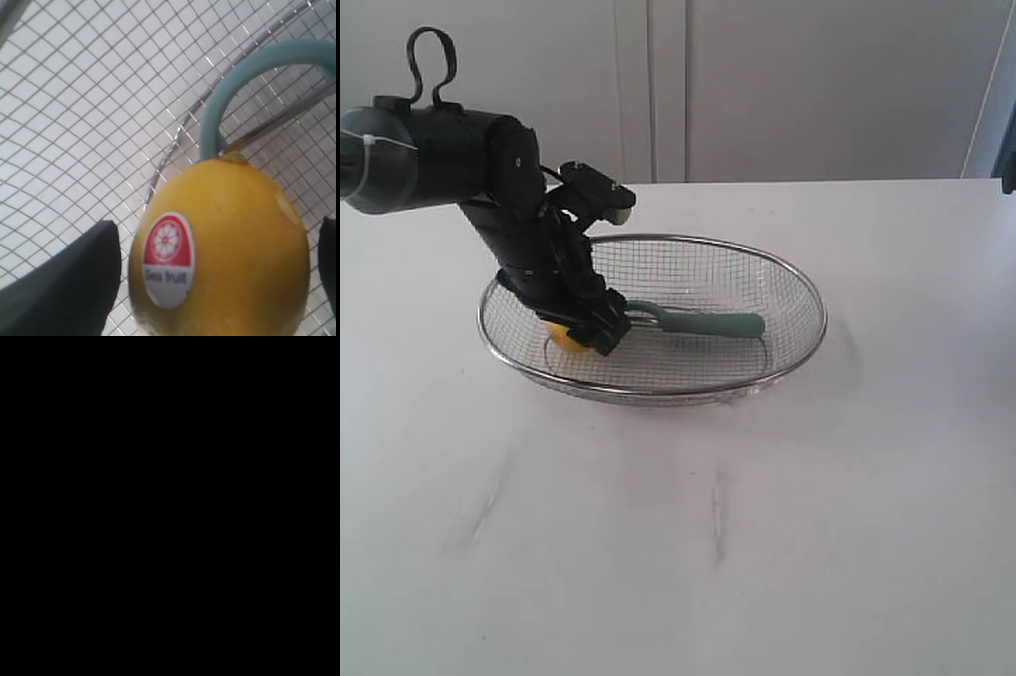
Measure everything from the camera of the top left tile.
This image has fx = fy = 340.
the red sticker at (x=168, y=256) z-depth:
9.0 cm
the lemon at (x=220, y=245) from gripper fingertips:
3.2 cm
